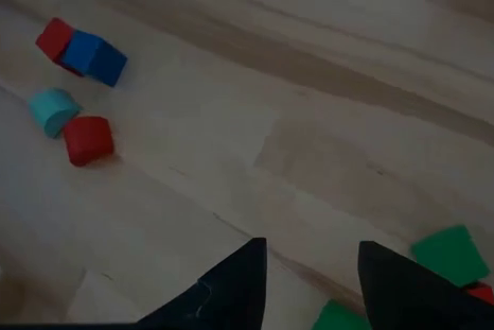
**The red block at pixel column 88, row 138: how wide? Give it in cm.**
3.5 centimeters.

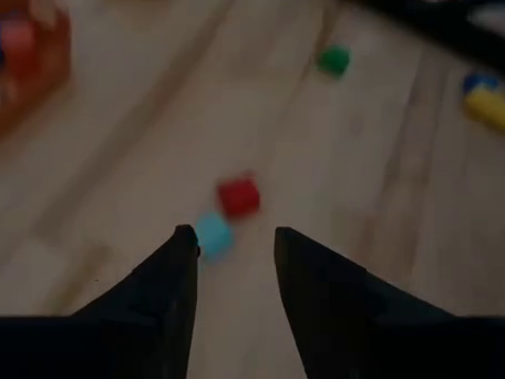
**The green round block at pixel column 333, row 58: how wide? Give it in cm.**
3.8 centimeters.

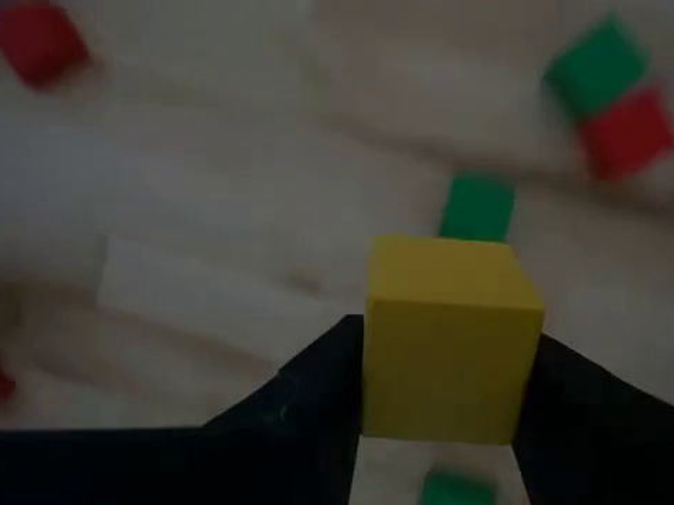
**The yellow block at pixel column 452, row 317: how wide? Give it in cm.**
3.0 centimeters.

